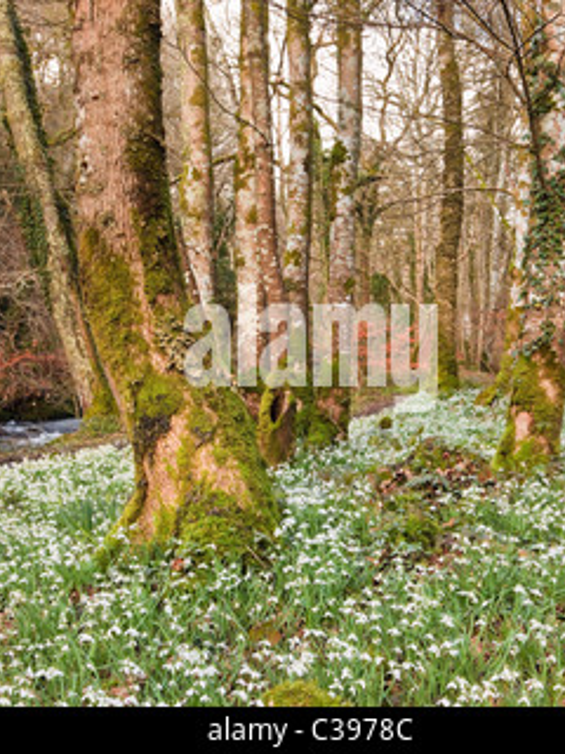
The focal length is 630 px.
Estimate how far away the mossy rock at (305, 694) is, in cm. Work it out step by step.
Edge pixels: (262, 701), (347, 702)
Actual size ≈ 34.8 cm
Size in the image = √((347 − 262)² + (702 − 701)²) = 85 px
Distance from the camera = focal length × actual size / size in the image = 630 × 34.8 / 85 = 257.9 cm
